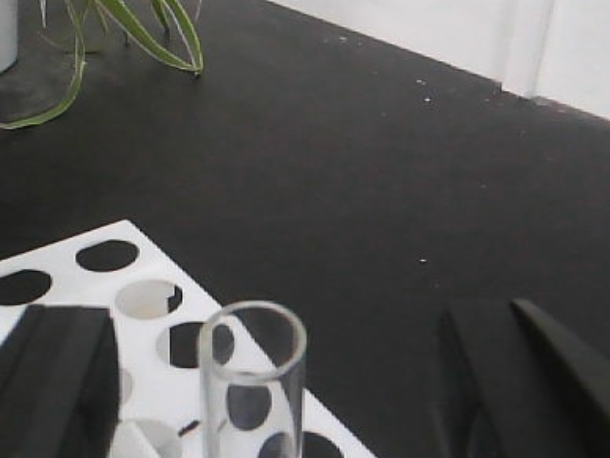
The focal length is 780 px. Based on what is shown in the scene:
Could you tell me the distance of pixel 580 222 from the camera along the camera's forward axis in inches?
20.84

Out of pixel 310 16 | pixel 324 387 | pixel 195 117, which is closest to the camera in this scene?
pixel 324 387

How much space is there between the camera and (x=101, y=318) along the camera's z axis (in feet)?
0.362

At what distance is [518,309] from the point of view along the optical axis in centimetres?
11.0

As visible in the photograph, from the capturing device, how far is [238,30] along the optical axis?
0.820m

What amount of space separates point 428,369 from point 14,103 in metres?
0.422

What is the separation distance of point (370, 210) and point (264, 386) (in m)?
0.401

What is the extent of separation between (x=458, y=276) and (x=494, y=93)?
289 millimetres

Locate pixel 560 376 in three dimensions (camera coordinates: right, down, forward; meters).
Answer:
(0.030, 0.017, 0.096)

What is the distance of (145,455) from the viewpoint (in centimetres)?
22.1

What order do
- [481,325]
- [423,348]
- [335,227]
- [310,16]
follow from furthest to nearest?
[310,16] > [335,227] > [423,348] > [481,325]

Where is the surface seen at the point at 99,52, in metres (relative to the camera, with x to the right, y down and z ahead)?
(-0.201, -0.172, 0.746)

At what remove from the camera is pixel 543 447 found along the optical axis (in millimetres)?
88

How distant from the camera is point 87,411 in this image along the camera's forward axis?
9.9cm

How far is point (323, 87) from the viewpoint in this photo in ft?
2.323

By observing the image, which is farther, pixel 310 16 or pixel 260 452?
pixel 310 16

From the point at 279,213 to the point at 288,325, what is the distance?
377 mm

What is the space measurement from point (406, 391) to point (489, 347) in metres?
0.287

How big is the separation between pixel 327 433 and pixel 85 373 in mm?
144

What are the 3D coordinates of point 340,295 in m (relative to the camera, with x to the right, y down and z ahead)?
(0.020, 0.037, 0.443)

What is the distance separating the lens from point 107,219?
1.616 feet

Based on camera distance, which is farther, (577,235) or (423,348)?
(577,235)

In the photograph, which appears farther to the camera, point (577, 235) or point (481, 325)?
point (577, 235)
